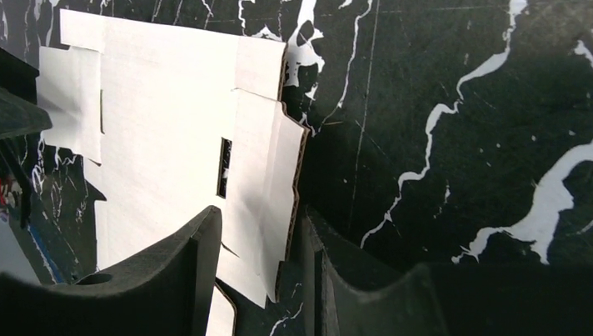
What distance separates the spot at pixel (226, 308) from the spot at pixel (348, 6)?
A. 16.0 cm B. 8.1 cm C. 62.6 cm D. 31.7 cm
A. 16.0 cm
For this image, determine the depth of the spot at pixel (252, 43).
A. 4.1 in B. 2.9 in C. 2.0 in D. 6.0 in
D. 6.0 in
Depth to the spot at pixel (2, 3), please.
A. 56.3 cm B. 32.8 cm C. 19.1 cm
B. 32.8 cm
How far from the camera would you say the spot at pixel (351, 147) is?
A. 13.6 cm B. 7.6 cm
A. 13.6 cm
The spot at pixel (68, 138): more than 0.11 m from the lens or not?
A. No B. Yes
B. Yes
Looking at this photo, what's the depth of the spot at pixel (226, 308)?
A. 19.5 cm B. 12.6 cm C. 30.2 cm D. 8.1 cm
A. 19.5 cm
